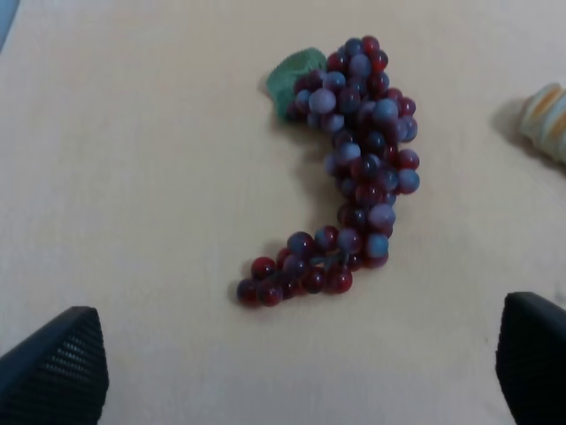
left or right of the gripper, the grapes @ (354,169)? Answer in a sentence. It's right for the grapes @ (354,169).
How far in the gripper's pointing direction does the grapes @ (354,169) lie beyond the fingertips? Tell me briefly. Still 26 centimeters.
